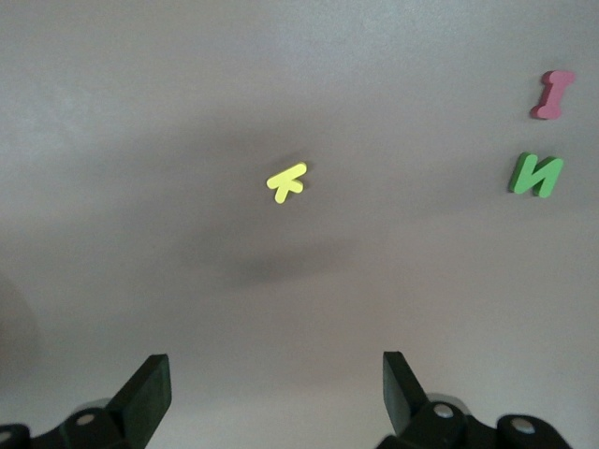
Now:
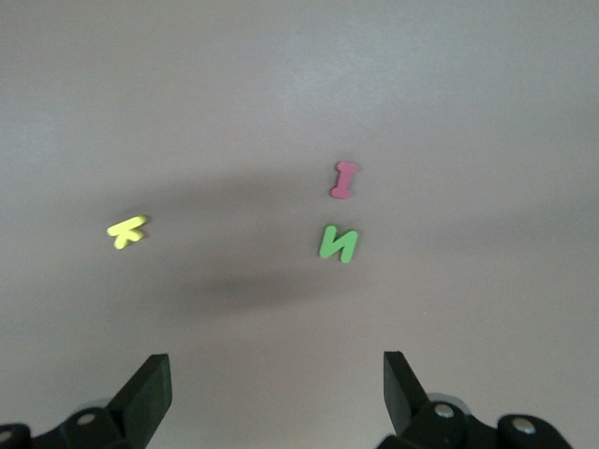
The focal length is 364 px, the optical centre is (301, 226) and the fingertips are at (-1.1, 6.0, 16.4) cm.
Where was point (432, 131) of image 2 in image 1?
out of view
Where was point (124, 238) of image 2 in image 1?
[285, 190]
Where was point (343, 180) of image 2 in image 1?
[551, 95]
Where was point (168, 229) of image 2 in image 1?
[332, 176]
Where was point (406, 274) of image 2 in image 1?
out of view
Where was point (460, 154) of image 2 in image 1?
out of view
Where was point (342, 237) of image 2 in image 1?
[544, 167]
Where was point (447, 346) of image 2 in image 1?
out of view
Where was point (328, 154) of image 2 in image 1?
[533, 65]
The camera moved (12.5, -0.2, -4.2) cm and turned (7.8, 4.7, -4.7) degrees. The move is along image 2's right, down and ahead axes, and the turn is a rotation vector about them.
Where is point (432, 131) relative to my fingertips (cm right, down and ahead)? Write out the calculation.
Same point in image 1: out of view, so can't triangulate
Depth by eye ≈ 31.4 cm
Right of the camera = (x − centre x) × depth ÷ focal length = (432 − 301) × 31.4 ÷ 364 = 11.3 cm
Down from the camera = (y − centre y) × depth ÷ focal length = (131 − 226) × 31.4 ÷ 364 = -8.2 cm
Offset = (right, down, depth) − fingertips = (11.3, -8.2, 31.4) − (-1.1, 6.0, 16.4) = (12.4, -14.2, 15.0) cm
Between the fingers? no
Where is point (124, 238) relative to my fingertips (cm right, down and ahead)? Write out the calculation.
Same point in image 1: (285, 190)
Lens distortion: small
Corrected for the turn = (285, 190) rotated by (-7.8, -4.7, 4.7) degrees = (256, 237)
Parallax in x = 256 − 124 = 132 px
Pixels from centre = 256 − 301 = -45 px
Depth = (focal length × move right − pixels from centre × move ahead) ÷ parallax = (364 × 12.5 − (-45) × (-4.2)) ÷ 132 = (4550 − 189) ÷ 132 = 4361 ÷ 132 = 33.0 cm
Right of the camera ≈ -16.3 cm
Down from the camera ≈ 1.1 cm
Offset = (right, down, depth) − fingertips = (-16.3, 1.1, 33.0) − (-1.1, 6.0, 16.4) = (-15.2, -4.9, 16.6) cm
Between the fingers? no
